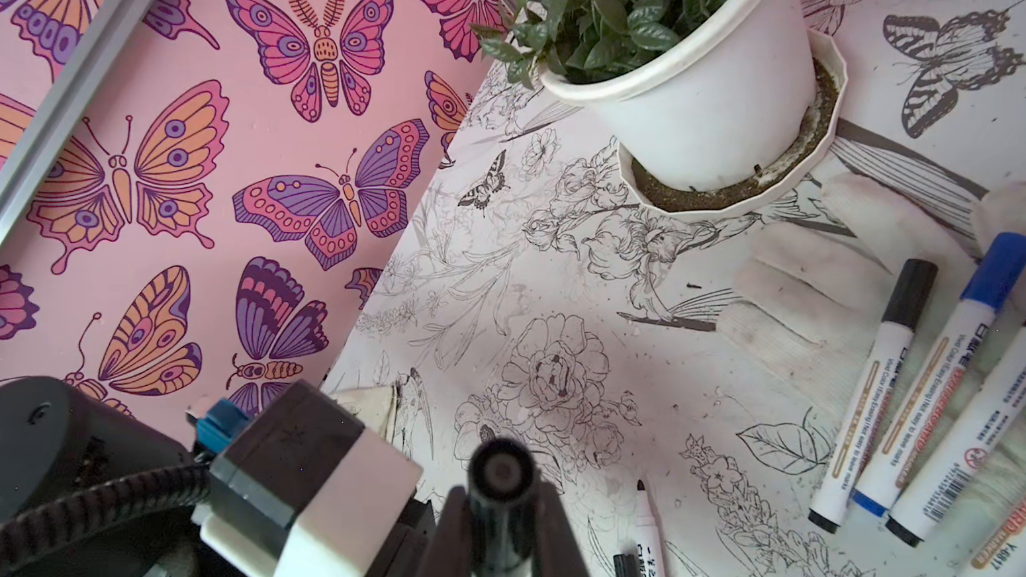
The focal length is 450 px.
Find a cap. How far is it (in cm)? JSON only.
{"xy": [989, 287], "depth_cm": 20.6}
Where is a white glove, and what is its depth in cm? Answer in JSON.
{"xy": [817, 290], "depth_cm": 26.8}
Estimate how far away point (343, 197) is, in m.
0.677
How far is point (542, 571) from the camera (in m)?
0.071
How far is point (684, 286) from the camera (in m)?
0.333
